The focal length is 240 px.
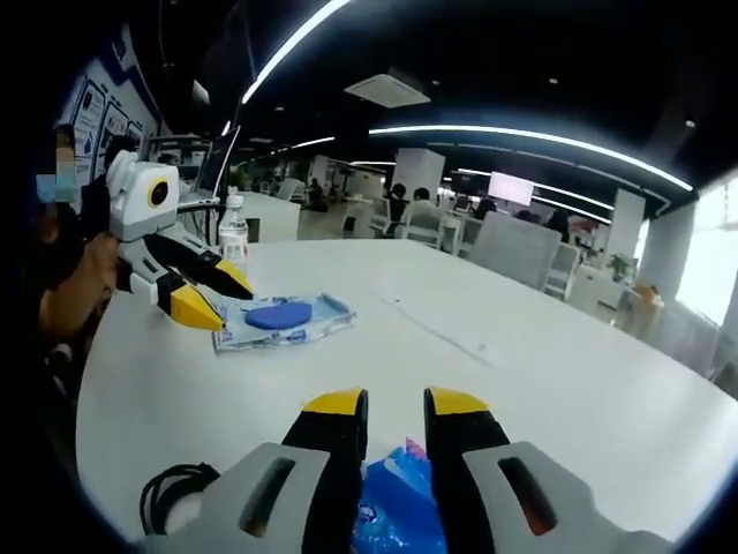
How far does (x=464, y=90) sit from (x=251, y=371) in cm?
373.8

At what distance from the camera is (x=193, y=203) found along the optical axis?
0.52 meters

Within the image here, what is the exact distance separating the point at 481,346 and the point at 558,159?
5120 millimetres

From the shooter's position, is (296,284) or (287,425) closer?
(287,425)

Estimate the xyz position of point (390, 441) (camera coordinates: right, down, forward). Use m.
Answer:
(-0.002, 0.153, 0.200)

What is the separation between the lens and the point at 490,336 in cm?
43.2

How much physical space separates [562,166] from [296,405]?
5613 mm

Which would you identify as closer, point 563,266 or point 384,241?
point 384,241

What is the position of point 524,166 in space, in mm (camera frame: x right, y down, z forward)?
(2735, -2398, 4143)

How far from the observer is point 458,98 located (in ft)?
9.08

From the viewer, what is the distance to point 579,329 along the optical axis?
526 millimetres

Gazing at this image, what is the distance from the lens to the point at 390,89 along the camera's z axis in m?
2.57

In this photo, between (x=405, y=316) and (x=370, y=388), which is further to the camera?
(x=405, y=316)

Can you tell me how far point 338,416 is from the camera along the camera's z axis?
0.08 meters

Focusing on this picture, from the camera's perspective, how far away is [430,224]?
3135 millimetres

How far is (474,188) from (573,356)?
3489 millimetres

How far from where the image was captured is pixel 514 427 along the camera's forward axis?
22.7 cm
